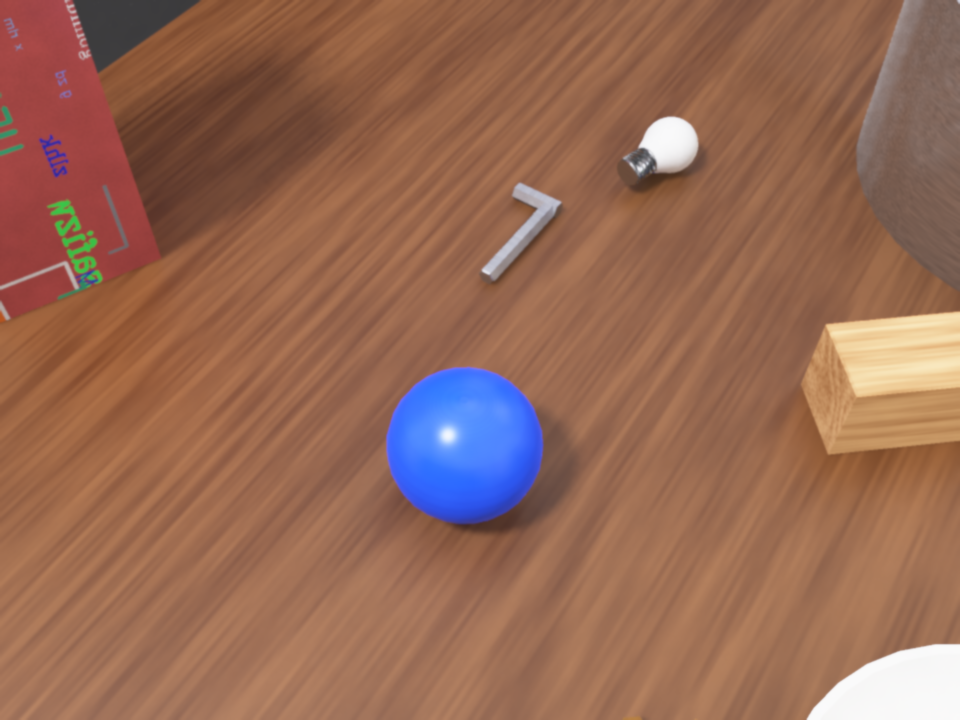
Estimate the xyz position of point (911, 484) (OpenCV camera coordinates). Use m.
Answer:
(0.167, 0.048, 0.404)

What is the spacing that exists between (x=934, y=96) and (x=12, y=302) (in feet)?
1.30

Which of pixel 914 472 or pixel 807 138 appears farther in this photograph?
pixel 807 138

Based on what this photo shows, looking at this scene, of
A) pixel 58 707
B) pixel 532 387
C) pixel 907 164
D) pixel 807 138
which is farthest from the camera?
pixel 807 138

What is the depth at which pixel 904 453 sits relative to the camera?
0.41 m

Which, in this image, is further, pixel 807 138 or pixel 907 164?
pixel 807 138

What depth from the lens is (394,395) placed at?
1.408 ft

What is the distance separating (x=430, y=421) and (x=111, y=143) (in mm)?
181

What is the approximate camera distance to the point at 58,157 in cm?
41.0

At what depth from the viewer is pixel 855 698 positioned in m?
0.33

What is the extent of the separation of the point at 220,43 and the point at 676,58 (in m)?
0.25

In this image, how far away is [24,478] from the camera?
0.40 metres

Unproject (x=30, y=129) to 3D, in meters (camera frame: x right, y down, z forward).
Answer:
(-0.171, -0.087, 0.395)

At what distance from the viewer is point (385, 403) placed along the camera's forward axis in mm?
427

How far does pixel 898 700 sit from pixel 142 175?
40.0 cm

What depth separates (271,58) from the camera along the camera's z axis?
0.57 m

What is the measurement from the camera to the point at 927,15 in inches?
16.80
